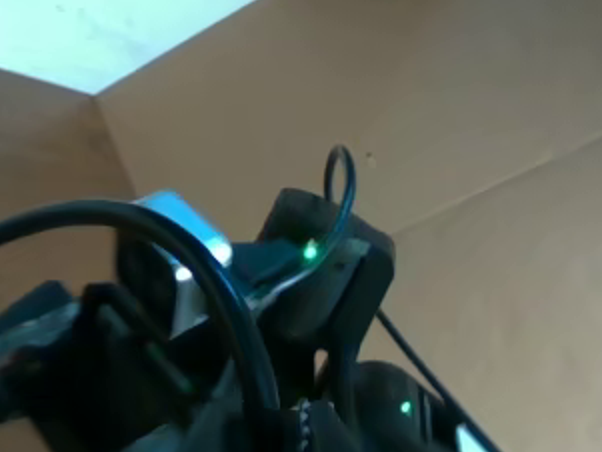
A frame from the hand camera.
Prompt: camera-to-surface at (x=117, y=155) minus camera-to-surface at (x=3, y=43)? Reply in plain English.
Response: It's 27.2 centimeters farther away.

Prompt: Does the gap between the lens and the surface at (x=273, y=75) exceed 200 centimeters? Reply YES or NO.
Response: NO

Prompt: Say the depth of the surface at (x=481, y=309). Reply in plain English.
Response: Roughly 94.2 centimeters.

